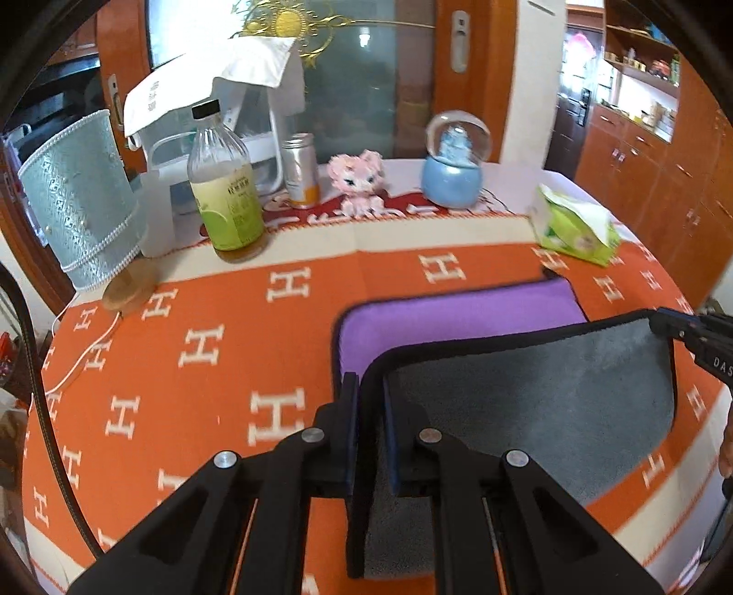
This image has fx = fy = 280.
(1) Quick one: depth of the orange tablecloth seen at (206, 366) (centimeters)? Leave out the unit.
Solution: 23.0
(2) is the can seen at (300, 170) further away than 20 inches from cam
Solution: no
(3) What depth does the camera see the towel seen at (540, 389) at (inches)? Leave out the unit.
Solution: 7.5
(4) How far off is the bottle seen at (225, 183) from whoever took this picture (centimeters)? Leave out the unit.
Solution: 24.5
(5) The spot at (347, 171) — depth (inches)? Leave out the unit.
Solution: 13.9
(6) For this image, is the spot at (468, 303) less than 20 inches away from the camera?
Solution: yes
